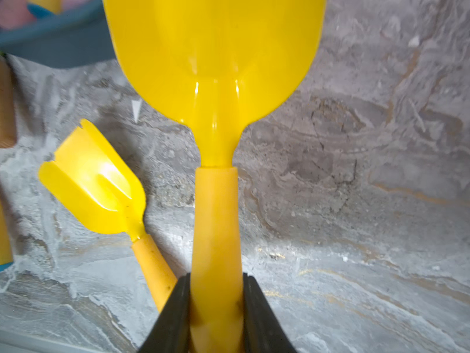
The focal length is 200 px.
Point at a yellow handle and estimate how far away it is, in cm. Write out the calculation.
Position in the image: (216, 275)
Edge pixels: (192, 260), (241, 260)
Span in pixels = 241 - 192 = 49 px
Actual span: about 1.7 cm
Depth = focal length * actual span / span in pixels = 200 * 1.7 / 49 = 6.9 cm
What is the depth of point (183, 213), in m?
0.17
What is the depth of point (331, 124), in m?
0.14
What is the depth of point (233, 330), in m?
0.06
